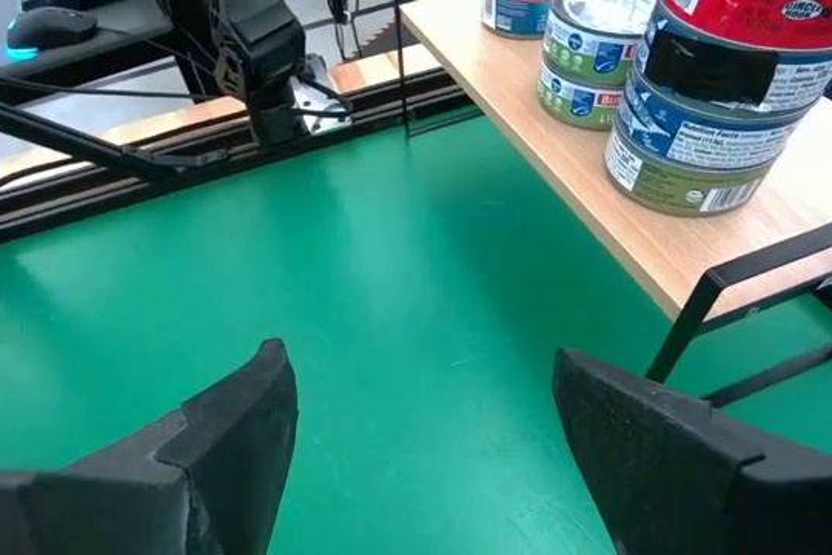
Need to know: does aligning with the green-labelled tin at <680, 190> require a leftward move of the jaws? Return a boolean.
false
Give the along-axis distance from the fingertip plane to the green-labelled tin at <680, 190>.
0.168 meters
